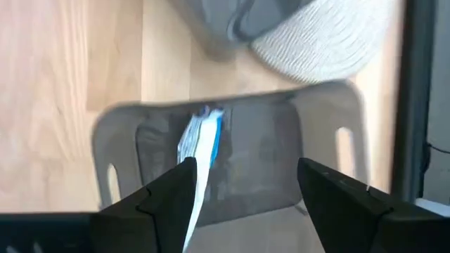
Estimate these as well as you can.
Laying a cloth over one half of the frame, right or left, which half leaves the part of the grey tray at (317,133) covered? right
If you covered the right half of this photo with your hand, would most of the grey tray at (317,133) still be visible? no
